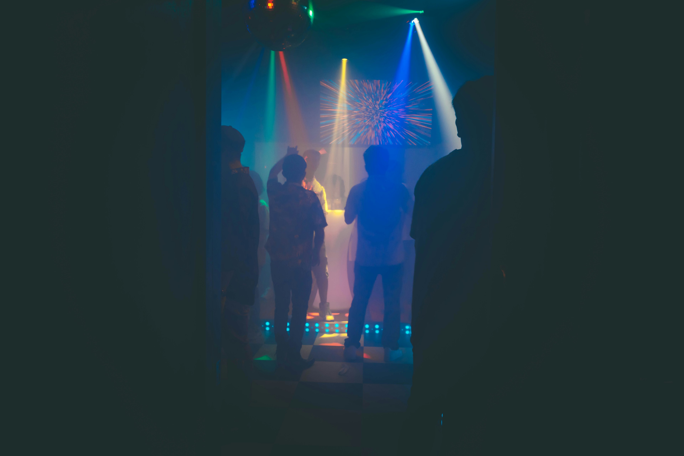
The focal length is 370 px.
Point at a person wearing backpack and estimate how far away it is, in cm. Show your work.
Location: (377, 250)
Endpoints: (379, 147), (385, 359)
Size in the image = √((385 − 379)² + (359 − 147)²) = 212 px
Real size ≈ 162.3 cm
Depth = focal length × real size ÷ size in the image = 370 × 162.3 ÷ 212 = 283.3 cm
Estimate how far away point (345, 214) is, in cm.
290.9
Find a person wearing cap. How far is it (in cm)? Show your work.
Location: (237, 260)
Endpoints: (235, 129), (241, 408)
Size in the image = √((241 − 235)² + (408 − 129)²) = 279 px
Real size ≈ 202.0 cm
Depth = focal length × real size ÷ size in the image = 370 × 202.0 ÷ 279 = 267.9 cm
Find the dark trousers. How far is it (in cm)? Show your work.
Location: (299, 302)
Endpoints: (289, 264), (293, 351)
Size in the image = √((293 − 289)² + (351 − 264)²) = 87 px
Real size ≈ 71.2 cm
Depth = focal length × real size ÷ size in the image = 370 × 71.2 ÷ 87 = 302.8 cm
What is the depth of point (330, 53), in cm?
292.1
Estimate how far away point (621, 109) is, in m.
1.586
